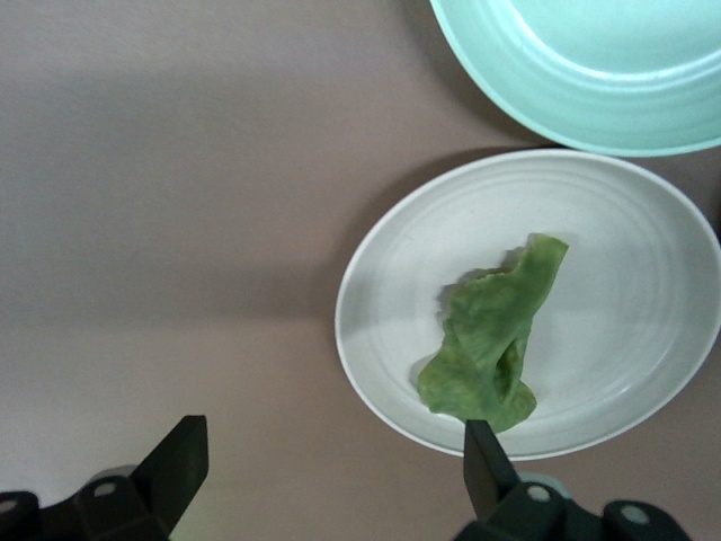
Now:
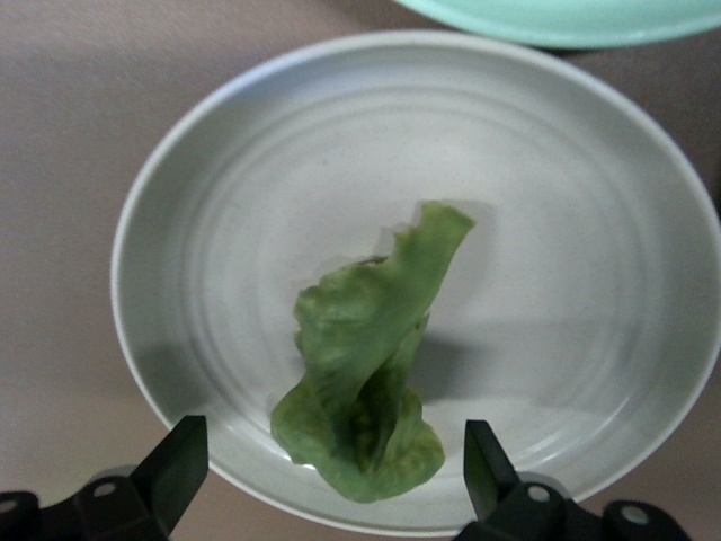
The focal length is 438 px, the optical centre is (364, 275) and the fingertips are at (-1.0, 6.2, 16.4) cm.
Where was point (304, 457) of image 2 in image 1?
[452, 401]
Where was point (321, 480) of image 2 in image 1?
[453, 421]
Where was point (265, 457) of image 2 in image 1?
[407, 409]
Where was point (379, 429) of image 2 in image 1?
[510, 376]
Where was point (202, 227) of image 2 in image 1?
[388, 253]
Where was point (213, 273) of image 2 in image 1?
[387, 282]
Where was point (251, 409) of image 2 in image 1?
[399, 375]
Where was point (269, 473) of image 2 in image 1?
[411, 420]
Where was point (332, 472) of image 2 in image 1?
[475, 408]
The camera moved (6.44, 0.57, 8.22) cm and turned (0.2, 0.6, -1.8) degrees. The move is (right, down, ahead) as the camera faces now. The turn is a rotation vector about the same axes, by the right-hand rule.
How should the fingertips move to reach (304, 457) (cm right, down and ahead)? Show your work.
Match in image 1: (452, 401)
Lens distortion: small
Corrected for the turn = (452, 401) rotated by (-0.2, -0.6, 1.8) degrees = (443, 405)
Shift in x = 443 - 304 = 139 px
Pixels from centre = 443 - 364 = 79 px
Depth = (focal length * move right - pixels from centre * move ahead) / shift = (438 * 6.44 - 79 * 8.22) / 139 = (2820.72 - 649.38) / 139 = 2171.34 / 139 = 15.6 cm
Right of the camera = (x - centre x) * depth / focal length = (304 - 364) * 15.6 / 438 = -2.1 cm
Down from the camera = (y - centre y) * depth / focal length = (457 - 275) * 15.6 / 438 = 6.5 cm
From the fingertips = (right, down, depth) - fingertips = (-2.1, 6.5, 15.6) - (-1.0, 6.2, 16.4) = (-1.1, 0.3, -0.8) cm
Between the fingers? yes
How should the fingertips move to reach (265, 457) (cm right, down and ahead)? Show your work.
Match in image 1: (407, 409)
Lens distortion: small
Corrected for the turn = (407, 409) rotated by (-0.2, -0.6, 1.8) degrees = (398, 412)
Shift in x = 398 - 265 = 133 px
Pixels from centre = 398 - 364 = 34 px
Depth = (focal length * move right - pixels from centre * move ahead) / shift = (438 * 6.44 - 34 * 8.22) / 133 = (2820.72 - 279.48) / 133 = 2541.24 / 133 = 19.1 cm
Right of the camera = (x - centre x) * depth / focal length = (265 - 364) * 19.1 / 438 = -4.3 cm
Down from the camera = (y - centre y) * depth / focal length = (457 - 275) * 19.1 / 438 = 7.9 cm
From the fingertips = (right, down, depth) - fingertips = (-4.3, 7.9, 19.1) - (-1.0, 6.2, 16.4) = (-3.3, 1.7, 2.7) cm
Between the fingers? no
